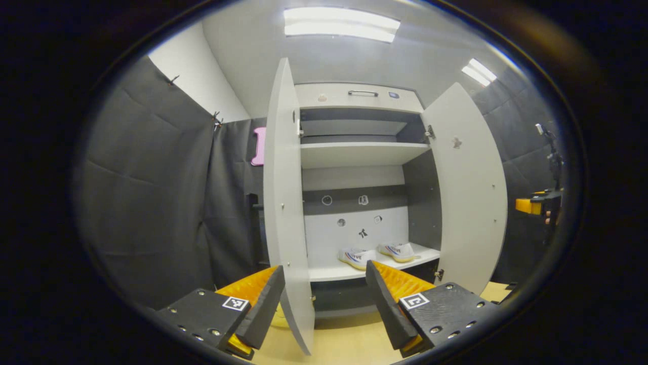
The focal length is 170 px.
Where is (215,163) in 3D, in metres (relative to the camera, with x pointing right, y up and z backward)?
(-0.846, 0.184, -1.060)

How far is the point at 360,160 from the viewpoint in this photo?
719 mm

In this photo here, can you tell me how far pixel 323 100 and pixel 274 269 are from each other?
637 mm

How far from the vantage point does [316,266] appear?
56.8 centimetres

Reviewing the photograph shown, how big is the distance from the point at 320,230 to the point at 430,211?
522mm

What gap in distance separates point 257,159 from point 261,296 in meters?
1.22

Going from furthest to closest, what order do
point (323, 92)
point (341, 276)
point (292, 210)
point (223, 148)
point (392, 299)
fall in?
point (223, 148), point (323, 92), point (341, 276), point (292, 210), point (392, 299)

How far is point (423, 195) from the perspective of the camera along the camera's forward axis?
2.049ft

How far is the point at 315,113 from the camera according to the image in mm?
595

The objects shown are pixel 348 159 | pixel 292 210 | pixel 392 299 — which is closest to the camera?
pixel 392 299

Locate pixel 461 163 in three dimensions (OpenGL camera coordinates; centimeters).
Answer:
(43.9, 7.4, -37.0)

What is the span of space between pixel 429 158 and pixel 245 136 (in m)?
1.32

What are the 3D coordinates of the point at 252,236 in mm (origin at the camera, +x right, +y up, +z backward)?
(-474, -394, -960)

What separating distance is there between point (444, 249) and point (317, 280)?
0.47 metres

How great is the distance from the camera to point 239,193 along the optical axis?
1074mm

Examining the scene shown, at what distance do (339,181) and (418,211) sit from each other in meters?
0.43

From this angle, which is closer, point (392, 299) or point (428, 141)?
point (392, 299)

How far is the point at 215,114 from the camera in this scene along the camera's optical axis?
1.18m

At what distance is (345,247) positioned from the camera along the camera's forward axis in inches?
29.43

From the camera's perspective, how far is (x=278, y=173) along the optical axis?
230 mm

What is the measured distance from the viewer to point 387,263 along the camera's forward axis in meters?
0.48

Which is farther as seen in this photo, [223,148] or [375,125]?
[223,148]

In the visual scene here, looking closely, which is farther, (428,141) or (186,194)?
(186,194)
